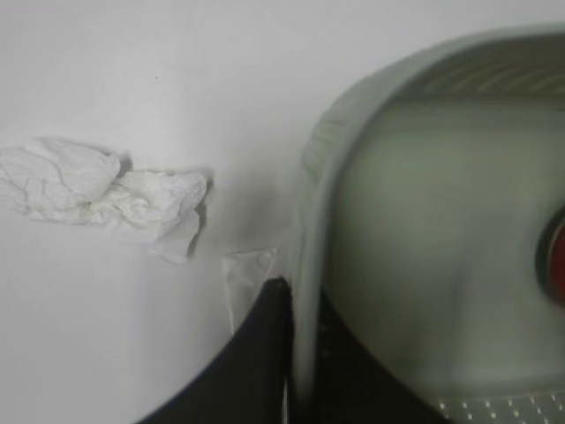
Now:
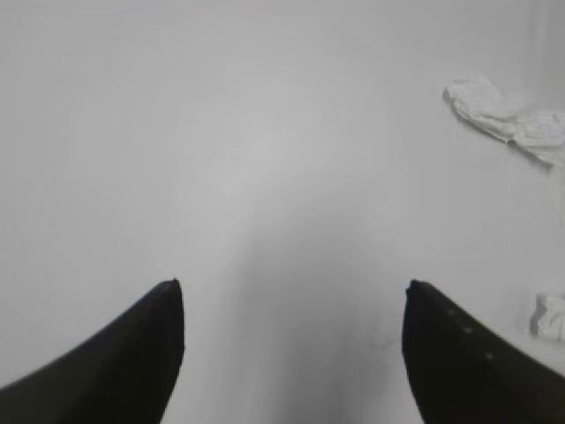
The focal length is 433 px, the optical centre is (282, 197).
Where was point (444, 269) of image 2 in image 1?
out of view
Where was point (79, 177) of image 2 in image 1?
out of view
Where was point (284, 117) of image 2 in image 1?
out of view
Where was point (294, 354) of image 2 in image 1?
out of view
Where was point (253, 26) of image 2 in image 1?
out of view
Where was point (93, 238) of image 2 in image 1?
out of view
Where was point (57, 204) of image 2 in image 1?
out of view
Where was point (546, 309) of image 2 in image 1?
out of view
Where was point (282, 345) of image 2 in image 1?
out of view
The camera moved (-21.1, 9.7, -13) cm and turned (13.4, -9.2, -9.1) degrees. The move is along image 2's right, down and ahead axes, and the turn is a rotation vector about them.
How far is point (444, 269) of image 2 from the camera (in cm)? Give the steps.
Match in image 1: out of view, so can't triangulate
Depth by eye ≈ 32.6 cm
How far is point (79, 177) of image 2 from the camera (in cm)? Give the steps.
Match in image 1: out of view, so can't triangulate
Depth by eye ≈ 32.1 cm
